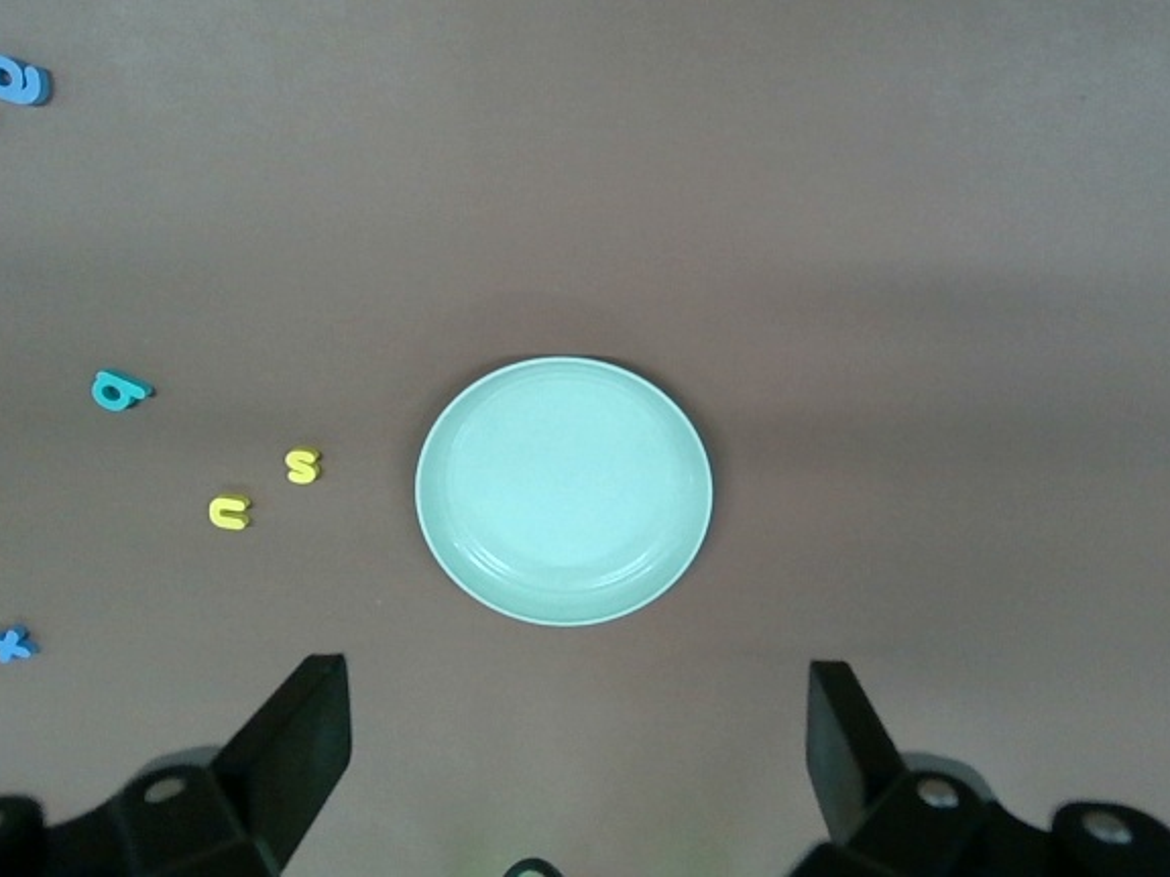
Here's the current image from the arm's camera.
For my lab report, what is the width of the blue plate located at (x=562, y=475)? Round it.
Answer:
roughly 20 centimeters
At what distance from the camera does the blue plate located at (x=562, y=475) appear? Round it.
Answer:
roughly 55 centimeters
